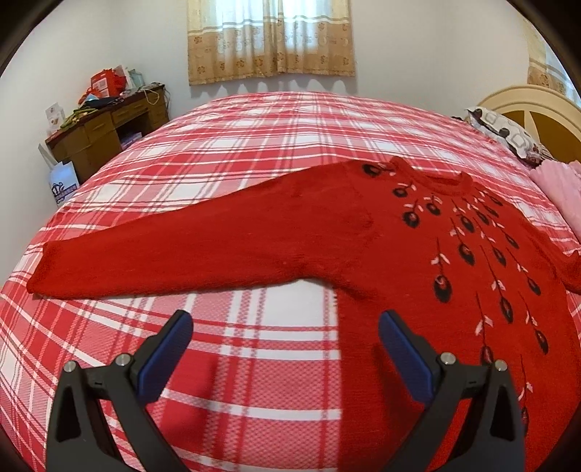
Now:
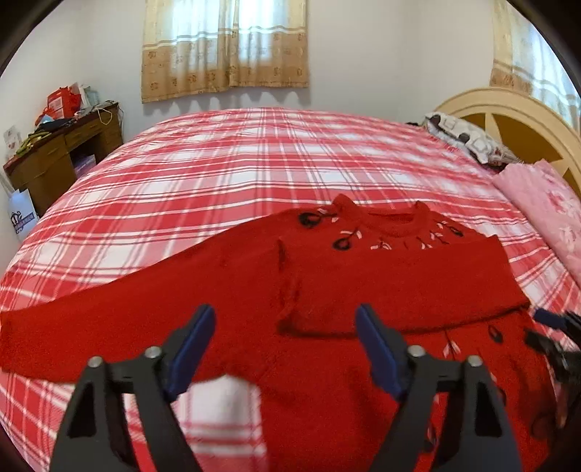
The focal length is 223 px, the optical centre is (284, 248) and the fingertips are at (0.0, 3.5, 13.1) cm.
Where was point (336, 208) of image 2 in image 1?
[393, 165]
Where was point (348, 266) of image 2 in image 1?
[405, 208]
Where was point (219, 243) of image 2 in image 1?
[294, 179]
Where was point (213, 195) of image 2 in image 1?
[281, 150]
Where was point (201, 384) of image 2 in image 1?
[275, 287]
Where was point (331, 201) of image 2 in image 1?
[388, 161]
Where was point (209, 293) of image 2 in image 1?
[285, 213]
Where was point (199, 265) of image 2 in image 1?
[274, 194]
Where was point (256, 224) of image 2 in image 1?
[326, 167]
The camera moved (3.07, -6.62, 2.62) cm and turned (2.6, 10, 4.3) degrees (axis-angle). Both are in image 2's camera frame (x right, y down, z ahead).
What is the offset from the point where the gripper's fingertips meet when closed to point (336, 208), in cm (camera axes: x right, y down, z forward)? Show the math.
Match in image 1: (393, 165)
Lens distortion: too large to triangulate
Depth ≈ 29.2 cm
Right of the camera ≈ 7.1 cm
Down from the camera ≈ -5.4 cm
From the fingertips = (right, down, depth) - fingertips = (7.1, -5.4, 29.2) - (0.0, 3.5, 13.1) = (7.1, -8.9, 16.1) cm
Between the fingers? no
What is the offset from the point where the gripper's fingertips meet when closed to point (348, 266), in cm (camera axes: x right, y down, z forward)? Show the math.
Match in image 1: (405, 208)
Lens distortion: too large to triangulate
Depth ≈ 22.9 cm
Right of the camera ≈ 6.8 cm
Down from the camera ≈ 1.9 cm
From the fingertips = (right, down, depth) - fingertips = (6.8, 1.9, 22.9) - (0.0, 3.5, 13.1) = (6.8, -1.6, 9.8) cm
Between the fingers? no
